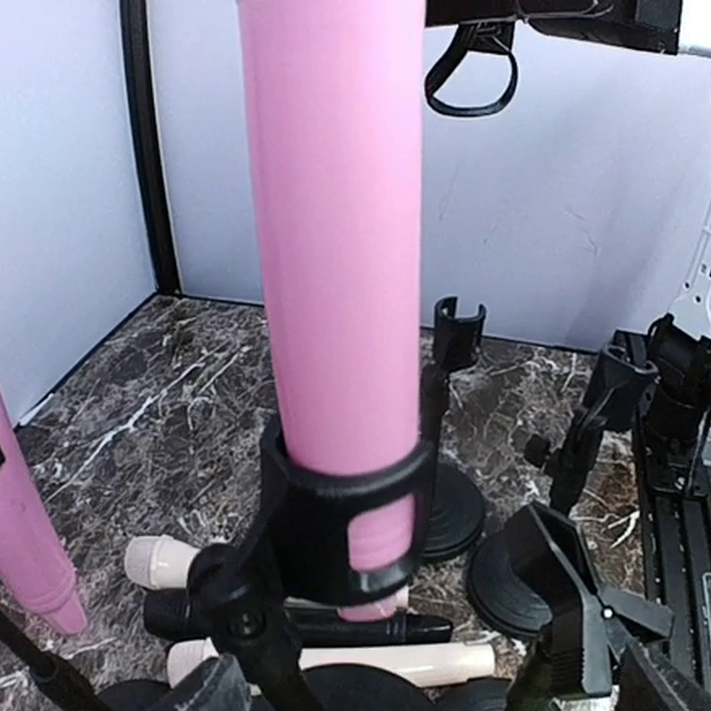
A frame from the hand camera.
If the two objects were actually the same size, which would look smaller in the image, the beige microphone at (452, 663) or the pink microphone at (5, 517)?
the beige microphone
Would the pink microphone at (5, 517) need a longer hook than the beige microphone at (452, 663) to pull it in to the camera?
no
Turning the photo upside down by flipping it top to bottom, on which side would the pink microphone at (5, 517) appear, left or right?
left
A tight bounding box around the pink microphone at (5, 517) must grow to also include the beige microphone at (452, 663). Which side edge has to be pushed outward, the right or left one?
right
